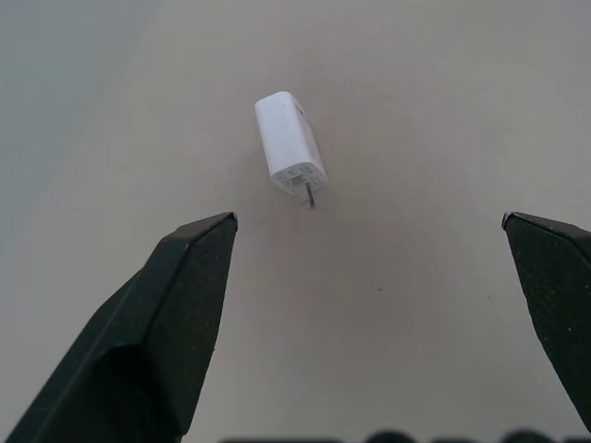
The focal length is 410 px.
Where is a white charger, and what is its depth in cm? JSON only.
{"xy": [289, 149], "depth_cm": 18.1}
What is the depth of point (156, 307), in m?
0.06
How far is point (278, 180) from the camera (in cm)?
18.3
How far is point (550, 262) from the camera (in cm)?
8.2
